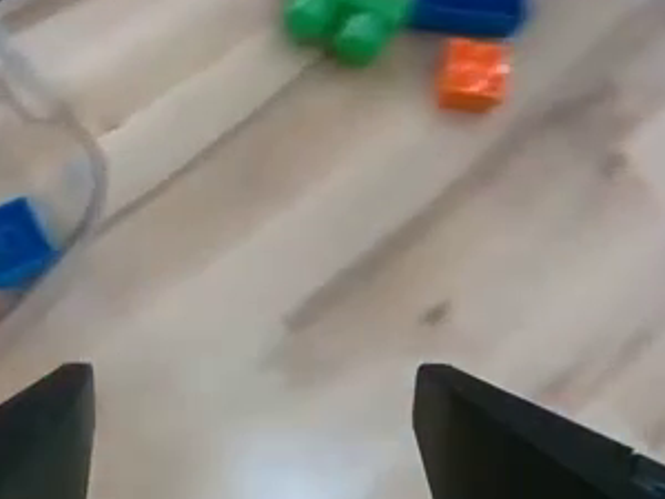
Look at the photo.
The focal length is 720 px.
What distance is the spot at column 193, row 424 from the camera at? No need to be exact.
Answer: approx. 13 inches
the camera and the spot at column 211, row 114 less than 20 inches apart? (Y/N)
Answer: Y
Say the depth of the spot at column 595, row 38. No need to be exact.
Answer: approx. 18 inches
